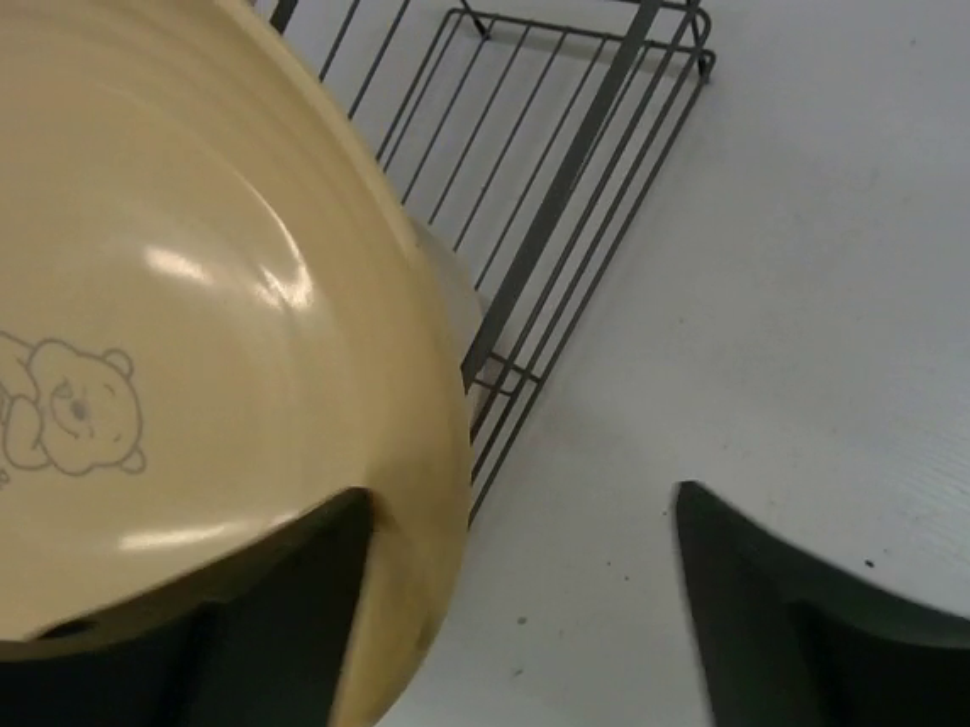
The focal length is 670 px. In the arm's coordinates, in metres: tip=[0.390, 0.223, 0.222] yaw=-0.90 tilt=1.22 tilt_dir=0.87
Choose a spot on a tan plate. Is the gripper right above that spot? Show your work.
Tan plate: at (228, 355)
Going straight down, the gripper lands at: (522, 498)
Offset right in the picture ≈ -0.054 m
Offset up in the picture ≈ 0.031 m
Picture right, in the arm's axes = (cos(yaw), sin(yaw)) = (cos(-0.90), sin(-0.90)) = (0.622, -0.783)
Picture up, in the arm's axes = (-sin(yaw), cos(yaw)) = (0.783, 0.622)
Move = offset right × picture right + offset up × picture up = -0.054 × (0.622, -0.783) + 0.031 × (0.783, 0.622) = (-0.009, 0.062) m
Goal = tip + move = (0.390, 0.223) + (-0.009, 0.062) = (0.381, 0.285) m
Distance to move = √((-0.009)² + 0.062²) = 0.063 m
Lined up (within 0.02 m)? 0.063 ≥ 0.02, so no
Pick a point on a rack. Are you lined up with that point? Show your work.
Rack: at (529, 134)
Going straight down, the gripper lands at: (522, 498)
Offset right in the picture ≈ -0.098 m
Offset up in the picture ≈ 0.256 m
Picture right, in the arm's axes = (cos(yaw), sin(yaw)) = (cos(-0.90), sin(-0.90)) = (0.622, -0.783)
Picture up, in the arm's axes = (-sin(yaw), cos(yaw)) = (0.783, 0.622)
Move = offset right × picture right + offset up × picture up = -0.098 × (0.622, -0.783) + 0.256 × (0.783, 0.622) = (0.139, 0.236) m
Goal = tip + move = (0.390, 0.223) + (0.139, 0.236) = (0.529, 0.459) m
Distance to move = √(0.139² + 0.236²) = 0.274 m
Lined up (within 0.02 m)? 0.274 ≥ 0.02, so no
